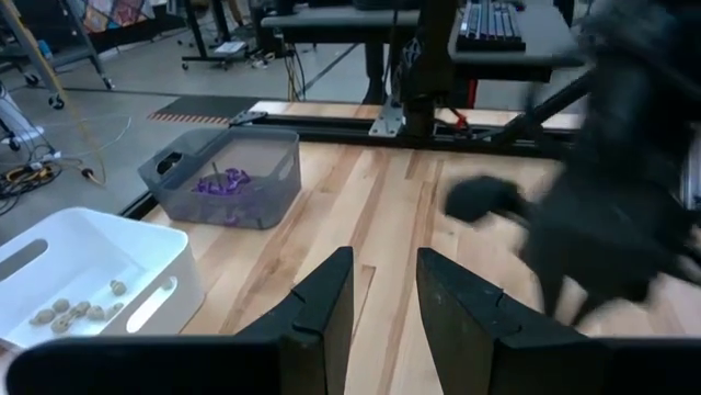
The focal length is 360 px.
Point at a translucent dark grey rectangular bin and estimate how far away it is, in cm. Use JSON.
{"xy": [259, 151], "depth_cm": 59.2}
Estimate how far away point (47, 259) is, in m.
0.394
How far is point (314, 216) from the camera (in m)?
0.491
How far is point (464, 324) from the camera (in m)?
0.071
